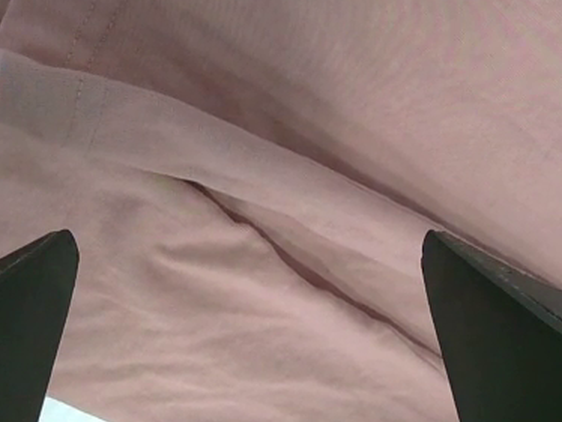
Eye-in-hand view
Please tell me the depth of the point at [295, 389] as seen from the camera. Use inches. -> I'd say 9.6 inches.
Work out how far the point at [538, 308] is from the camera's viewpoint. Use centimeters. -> Depth: 9.6 centimeters.
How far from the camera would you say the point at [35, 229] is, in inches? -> Looks like 7.1 inches.
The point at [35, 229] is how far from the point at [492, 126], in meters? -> I get 0.155 meters.
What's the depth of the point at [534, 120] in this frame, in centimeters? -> Its depth is about 20.8 centimeters.
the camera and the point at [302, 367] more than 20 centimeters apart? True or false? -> True.
